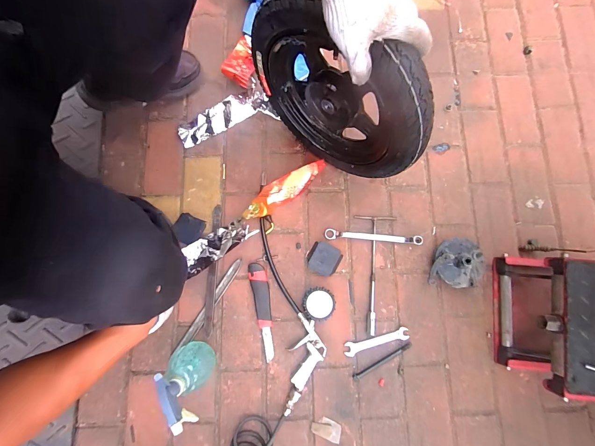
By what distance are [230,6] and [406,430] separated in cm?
113.2

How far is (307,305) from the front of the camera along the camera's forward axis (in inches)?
24.21

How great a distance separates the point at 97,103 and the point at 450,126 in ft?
2.731

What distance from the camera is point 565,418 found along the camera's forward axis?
24.01 inches

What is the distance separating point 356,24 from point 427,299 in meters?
0.558

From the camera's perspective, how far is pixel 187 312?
643 mm

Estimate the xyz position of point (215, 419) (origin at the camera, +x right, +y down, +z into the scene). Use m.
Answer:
(-0.175, 0.418, 0.604)

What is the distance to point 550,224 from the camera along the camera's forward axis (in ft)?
2.271

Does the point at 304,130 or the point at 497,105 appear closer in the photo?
the point at 304,130

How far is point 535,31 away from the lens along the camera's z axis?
794 millimetres

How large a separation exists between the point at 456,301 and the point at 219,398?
1.847ft

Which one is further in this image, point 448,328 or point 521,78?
point 521,78

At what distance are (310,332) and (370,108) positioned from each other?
0.459 m

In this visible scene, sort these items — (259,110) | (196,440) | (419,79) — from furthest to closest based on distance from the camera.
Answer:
1. (259,110)
2. (196,440)
3. (419,79)

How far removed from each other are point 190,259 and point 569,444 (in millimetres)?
889

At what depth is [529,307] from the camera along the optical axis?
64.7cm

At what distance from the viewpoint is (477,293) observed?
0.647 metres

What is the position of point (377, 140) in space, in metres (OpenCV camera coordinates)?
(0.151, -0.154, 0.549)

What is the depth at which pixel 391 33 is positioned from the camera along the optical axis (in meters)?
0.341

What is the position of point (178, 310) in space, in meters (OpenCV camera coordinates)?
(-0.268, 0.198, 0.648)

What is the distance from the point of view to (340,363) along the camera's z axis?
62.5 centimetres

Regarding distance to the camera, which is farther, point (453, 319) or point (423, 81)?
point (453, 319)

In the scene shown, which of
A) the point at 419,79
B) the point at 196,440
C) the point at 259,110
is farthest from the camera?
the point at 259,110
